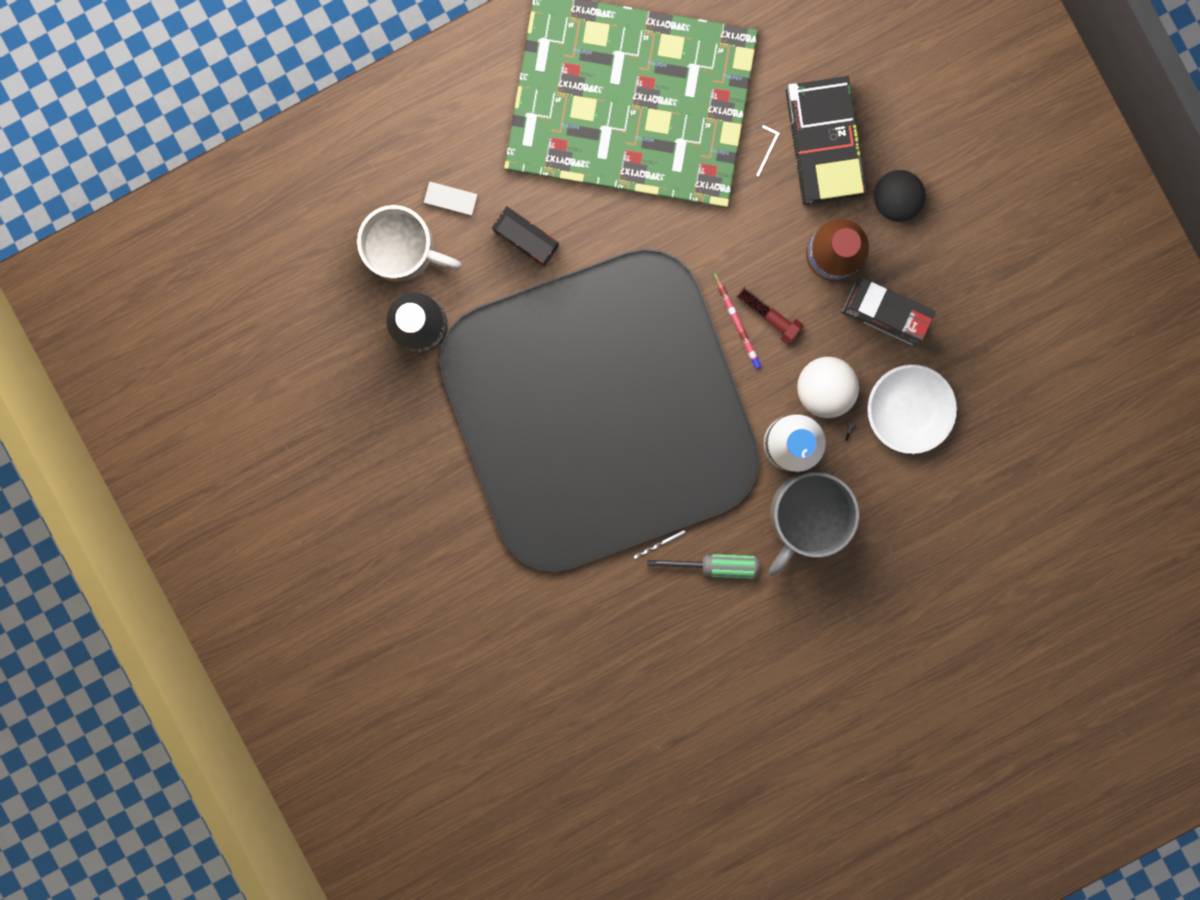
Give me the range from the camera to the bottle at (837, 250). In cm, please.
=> 409
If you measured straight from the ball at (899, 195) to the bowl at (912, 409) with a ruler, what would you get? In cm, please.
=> 24
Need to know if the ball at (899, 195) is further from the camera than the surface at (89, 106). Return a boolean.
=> false
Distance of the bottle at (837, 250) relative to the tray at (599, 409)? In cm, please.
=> 37
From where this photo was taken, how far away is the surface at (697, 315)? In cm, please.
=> 432
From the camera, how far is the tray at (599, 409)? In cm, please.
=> 432
